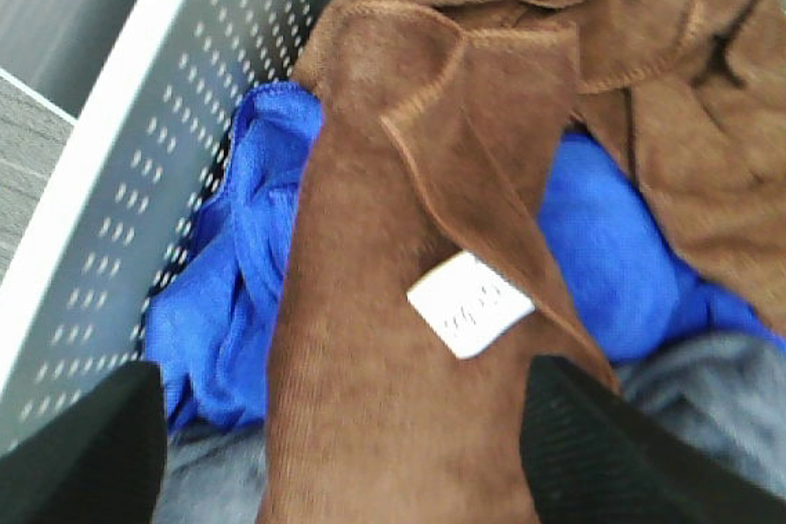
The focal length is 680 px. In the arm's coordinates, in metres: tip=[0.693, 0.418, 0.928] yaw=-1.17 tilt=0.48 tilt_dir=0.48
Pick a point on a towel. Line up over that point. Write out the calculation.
Towel: pixel (379, 162)
Where the gripper would land: (347, 366)
Gap right in the image ≈ 0.010 m
Gap up in the image ≈ 0.064 m
Image right, in the arm's axes = (cos(yaw), sin(yaw)) = (cos(-1.17), sin(-1.17)) = (0.390, -0.921)
Image up, in the arm's axes = (-sin(yaw), cos(yaw)) = (0.921, 0.390)
Move = gap right × image right + gap up × image up = 0.010 × (0.390, -0.921) + 0.064 × (0.921, 0.390) = (0.063, 0.016) m
Target = tip + move = (0.693, 0.418) + (0.063, 0.016) = (0.756, 0.434) m
Distance to move = √(0.063² + 0.016²) = 0.065 m
Lined up before moving (within 0.02 m)? 0.065 ≥ 0.02, so no
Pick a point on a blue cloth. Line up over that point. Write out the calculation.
Blue cloth: pixel (227, 302)
Where the gripper would land: (347, 366)
Gap right in the image ≈ -0.043 m
Gap up in the image ≈ 0.019 m
Image right, in the arm's axes = (cos(yaw), sin(yaw)) = (cos(-1.17), sin(-1.17)) = (0.390, -0.921)
Image up, in the arm's axes = (-sin(yaw), cos(yaw)) = (0.921, 0.390)
Move = gap right × image right + gap up × image up = -0.043 × (0.390, -0.921) + 0.019 × (0.921, 0.390) = (0.001, 0.047) m
Target = tip + move = (0.693, 0.418) + (0.001, 0.047) = (0.694, 0.465) m
Distance to move = √(0.001² + 0.047²) = 0.047 m
Lined up before moving (within 0.02 m)? 0.047 ≥ 0.02, so no
